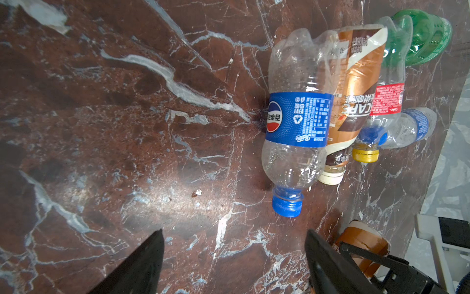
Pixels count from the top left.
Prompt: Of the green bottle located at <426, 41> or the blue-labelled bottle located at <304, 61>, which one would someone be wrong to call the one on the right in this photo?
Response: the blue-labelled bottle

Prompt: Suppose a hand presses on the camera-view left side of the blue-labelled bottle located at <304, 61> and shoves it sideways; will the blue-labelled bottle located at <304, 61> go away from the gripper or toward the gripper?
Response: away from the gripper

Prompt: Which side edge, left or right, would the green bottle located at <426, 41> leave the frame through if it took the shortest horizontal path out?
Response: right

